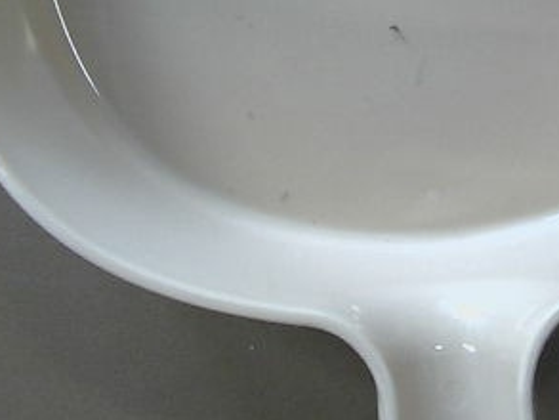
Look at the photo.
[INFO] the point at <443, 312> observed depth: 18.6 cm.
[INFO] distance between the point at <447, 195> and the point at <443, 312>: 5.3 cm.
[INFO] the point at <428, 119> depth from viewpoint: 23.3 cm.
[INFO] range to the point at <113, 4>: 24.4 cm.
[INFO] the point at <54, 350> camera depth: 24.6 cm.
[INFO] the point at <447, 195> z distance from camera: 23.2 cm.
